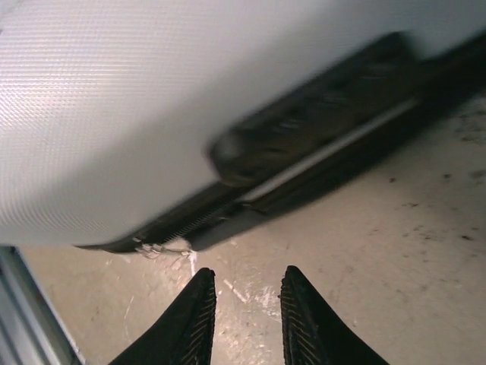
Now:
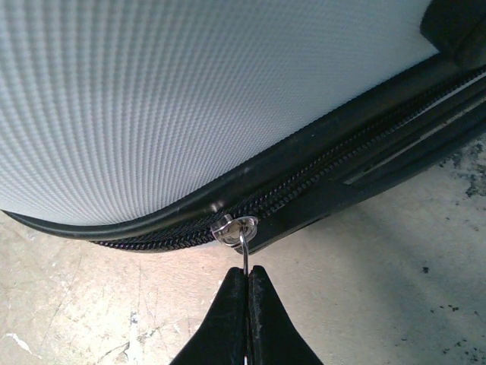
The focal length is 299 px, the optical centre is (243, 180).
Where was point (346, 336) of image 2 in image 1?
[333, 232]
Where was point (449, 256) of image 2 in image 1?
[412, 167]
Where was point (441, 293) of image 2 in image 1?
[404, 195]
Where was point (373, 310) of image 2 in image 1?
[352, 213]
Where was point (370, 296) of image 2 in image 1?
[350, 203]
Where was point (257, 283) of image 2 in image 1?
on the gripper
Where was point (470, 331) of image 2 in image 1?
[425, 219]
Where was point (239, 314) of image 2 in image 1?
on the gripper
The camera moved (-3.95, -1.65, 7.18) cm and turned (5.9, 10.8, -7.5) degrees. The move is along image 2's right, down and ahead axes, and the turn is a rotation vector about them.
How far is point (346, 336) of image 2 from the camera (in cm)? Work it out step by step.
In image 1: (333, 232)
Lens distortion: small
With the camera's turn undone = (333, 232) rotated by (-5.9, -10.8, 7.5) degrees = (266, 270)
Disparity in x = 266 - 346 = -80 px
Pixels from centre = 266 - 243 = 23 px
Depth = (focal length * move right - pixels from centre * move ahead) / disparity = (299 * (-3.95) - 23 * 7.18) / (-80) = (-1181.05 - 165.14) / (-80) = -1346.19 / (-80) = 16.8 cm
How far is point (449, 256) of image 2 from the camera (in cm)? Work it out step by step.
In image 1: (412, 167)
Lens distortion: small
With the camera's turn undone = (412, 167) rotated by (-5.9, -10.8, 7.5) degrees = (343, 215)
Disparity in x = 343 - 449 = -106 px
Pixels from centre = 343 - 243 = 100 px
Depth = (focal length * move right - pixels from centre * move ahead) / disparity = (299 * (-3.95) - 100 * 7.18) / (-106) = (-1181.05 - 718) / (-106) = -1899.05 / (-106) = 17.9 cm
